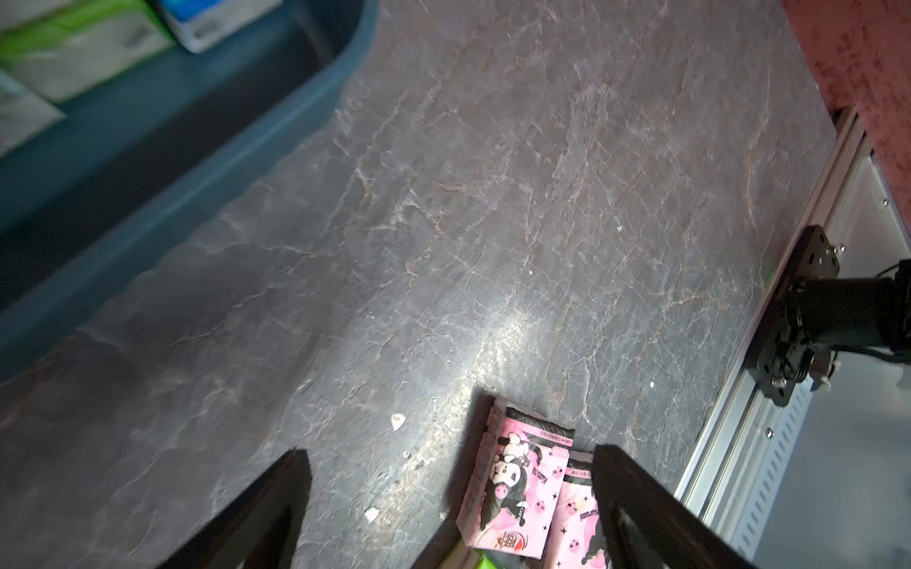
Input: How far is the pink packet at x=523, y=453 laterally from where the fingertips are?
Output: 1.6 in to the right
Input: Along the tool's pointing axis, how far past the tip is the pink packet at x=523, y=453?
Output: 2.4 in
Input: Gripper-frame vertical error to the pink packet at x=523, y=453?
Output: 3.1 in down
